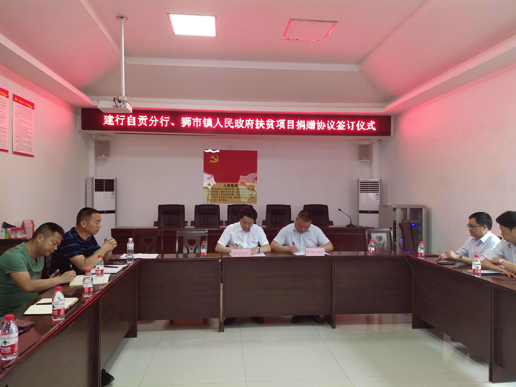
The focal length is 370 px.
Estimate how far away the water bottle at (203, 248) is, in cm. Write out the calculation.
Edge pixels: (203, 240), (203, 257)
Real size ≈ 17.9 cm
Size in the image = 257 - 240 = 17 px
Depth = focal length × real size / size in the image = 370 × 17.9 / 17 = 389.6 cm
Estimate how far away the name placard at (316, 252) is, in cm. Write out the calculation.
Edge pixels: (305, 251), (324, 251)
Real size ≈ 21.2 cm
Size in the image = 324 - 305 = 19 px
Depth = focal length × real size / size in the image = 370 × 21.2 / 19 = 412.8 cm
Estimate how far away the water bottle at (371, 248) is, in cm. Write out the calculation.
Edge pixels: (371, 239), (371, 255)
Real size ≈ 17.9 cm
Size in the image = 255 - 239 = 16 px
Depth = focal length × real size / size in the image = 370 × 17.9 / 16 = 413.9 cm
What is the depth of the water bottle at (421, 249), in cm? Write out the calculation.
Edge pixels: (421, 241), (421, 258)
Real size ≈ 18.3 cm
Size in the image = 258 - 241 = 17 px
Depth = focal length × real size / size in the image = 370 × 18.3 / 17 = 398.3 cm
